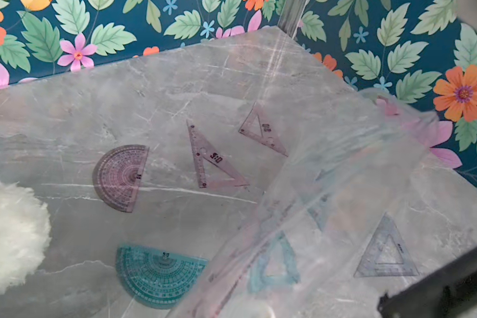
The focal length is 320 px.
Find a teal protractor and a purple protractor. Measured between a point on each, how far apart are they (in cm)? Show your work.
Teal protractor: at (156, 275), depth ≈ 32.9 cm
Purple protractor: at (120, 176), depth ≈ 39.5 cm
Offset across the image ≈ 11.1 cm
Depth offset = 39.5 - 32.9 = 6.6 cm
Straight-line distance = √(offset across the image² + depth offset²) = √(11.1² + 6.6²) = 12.9 cm
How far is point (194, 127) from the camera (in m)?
0.473
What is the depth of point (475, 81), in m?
0.531
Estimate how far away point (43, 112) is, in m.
0.431
